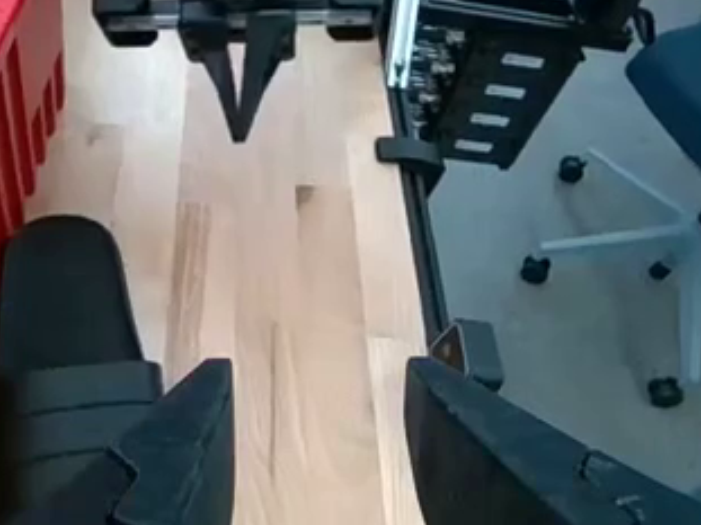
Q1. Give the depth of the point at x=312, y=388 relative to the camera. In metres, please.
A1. 0.492 m

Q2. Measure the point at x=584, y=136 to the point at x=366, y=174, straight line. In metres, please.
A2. 1.677 m

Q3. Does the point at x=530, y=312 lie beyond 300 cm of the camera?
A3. nope

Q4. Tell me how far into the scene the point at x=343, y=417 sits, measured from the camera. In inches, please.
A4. 19.1 in

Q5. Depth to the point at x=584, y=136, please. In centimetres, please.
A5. 215.2 cm

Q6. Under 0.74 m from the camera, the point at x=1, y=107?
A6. yep

